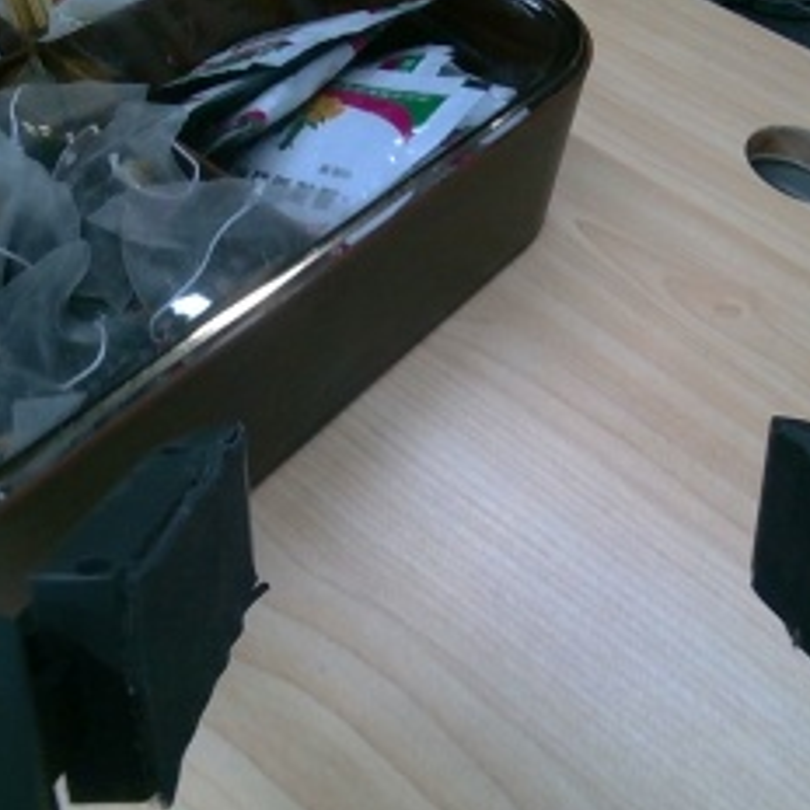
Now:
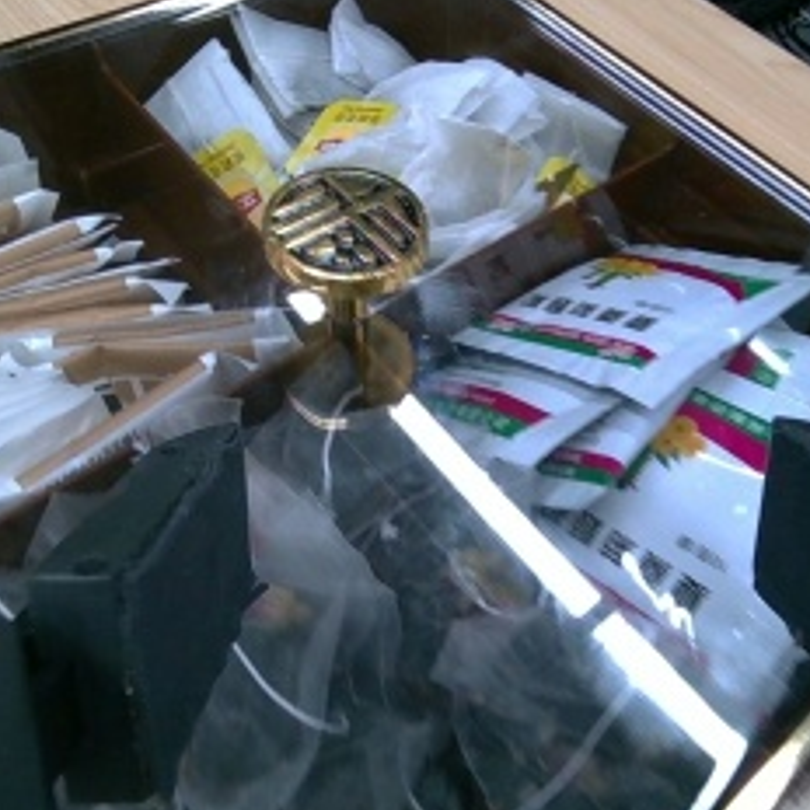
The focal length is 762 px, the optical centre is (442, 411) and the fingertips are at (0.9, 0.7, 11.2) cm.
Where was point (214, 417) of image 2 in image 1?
out of view
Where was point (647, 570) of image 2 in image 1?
[297, 194]
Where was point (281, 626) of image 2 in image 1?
out of view
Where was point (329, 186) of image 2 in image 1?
out of view
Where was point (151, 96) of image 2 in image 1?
out of view
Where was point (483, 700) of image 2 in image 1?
[137, 238]
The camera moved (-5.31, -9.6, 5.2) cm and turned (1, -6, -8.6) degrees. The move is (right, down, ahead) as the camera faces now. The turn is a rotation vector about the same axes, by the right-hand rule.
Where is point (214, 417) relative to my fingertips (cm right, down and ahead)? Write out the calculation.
Match in image 1: out of view, so can't triangulate
Depth ≈ 15.7 cm
Right of the camera = (x - centre x) · depth / focal length = (214 - 442) · 15.7 / 762 = -4.7 cm
Down from the camera = (y - centre y) · depth / focal length = (417 - 411) · 15.7 / 762 = 0.1 cm
From the fingertips = (right, down, depth) - fingertips = (-4.7, 0.1, 15.7) - (0.9, 0.7, 11.2) = (-5.6, -0.6, 4.5) cm
Is that point where the fingertips would close? no
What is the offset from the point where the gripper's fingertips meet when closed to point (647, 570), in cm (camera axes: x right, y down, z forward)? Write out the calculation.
Match in image 1: (297, 194)
Lens distortion: small
Corrected for the turn = (297, 194) rotated by (-1, 6, 8.6) degrees = (411, 198)
Disparity in y = 198 - 570 = -372 px
Pixels from centre = 198 - 411 = -213 px
Depth = (focal length · move down - pixels from centre · move ahead) / disparity = (762 · (-9.6) - (-213) · 5.2) / (-372) = (-7315.2 - (-1107.6)) / (-372) = -6207.6 / (-372) = 16.7 cm
Right of the camera = (x - centre x) · depth / focal length = (647 - 442) · 16.7 / 762 = 4.5 cm
Down from the camera = (y - centre y) · depth / focal length = (570 - 411) · 16.7 / 762 = 3.5 cm
From the fingertips = (right, down, depth) - fingertips = (4.5, 3.5, 16.7) - (0.9, 0.7, 11.2) = (3.6, 2.8, 5.5) cm
Is that point where the fingertips would close? no
